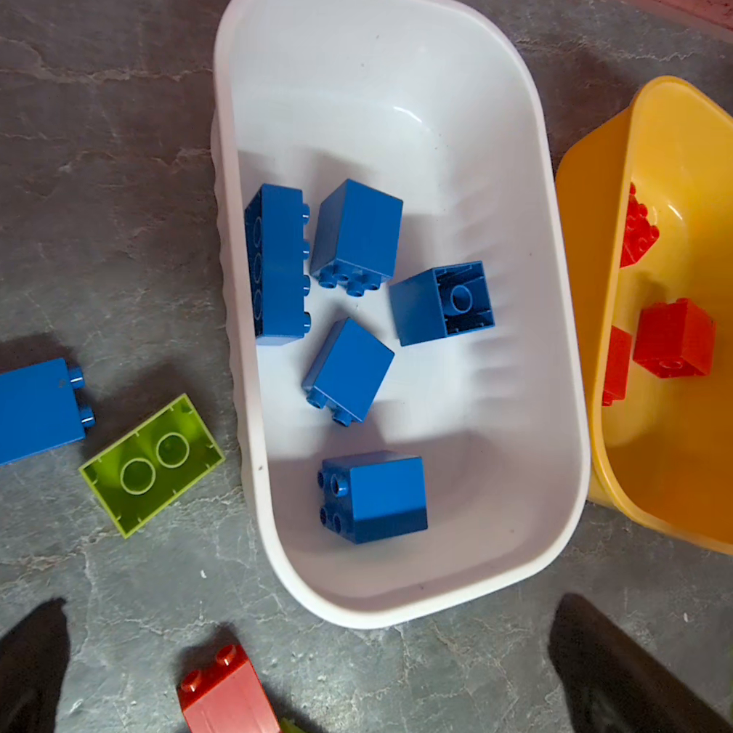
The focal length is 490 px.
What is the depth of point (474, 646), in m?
0.274
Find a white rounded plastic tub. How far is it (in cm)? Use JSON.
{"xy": [371, 83], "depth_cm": 26.5}
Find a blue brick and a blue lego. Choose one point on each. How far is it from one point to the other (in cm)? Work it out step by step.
Blue brick: pixel (351, 362), depth ≈ 24.1 cm
Blue lego: pixel (22, 416), depth ≈ 18.8 cm
Gap across the image ≈ 13.2 cm
Depth gap = 24.1 - 18.8 = 5.3 cm
Straight-line distance = sqrt(gap across the image^2 + depth gap^2) = sqrt(13.2^2 + 5.3^2) = 14.2 cm
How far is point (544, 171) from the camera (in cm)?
23.9
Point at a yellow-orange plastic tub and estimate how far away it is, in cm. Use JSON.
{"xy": [691, 441], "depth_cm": 33.5}
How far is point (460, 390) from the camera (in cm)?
28.3
